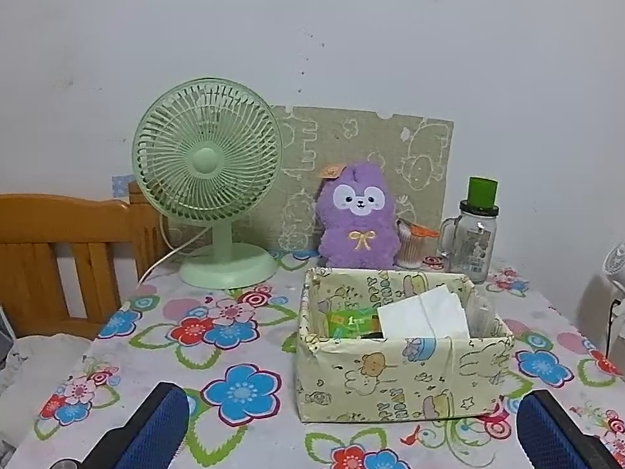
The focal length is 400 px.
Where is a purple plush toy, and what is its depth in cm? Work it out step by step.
Position in the image: (355, 202)
Endpoints: (320, 219), (393, 214)
Span in the image = √((393 − 320)² + (219 − 214)²) = 73 px
Real span ≈ 12.9 cm
Distance = focal length × real span ÷ span in the image = 400 × 12.9 ÷ 73 = 70.7 cm
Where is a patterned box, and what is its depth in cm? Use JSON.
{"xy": [348, 379], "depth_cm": 33.0}
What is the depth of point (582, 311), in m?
0.936
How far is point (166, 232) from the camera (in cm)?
73.7
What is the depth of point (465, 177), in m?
0.775
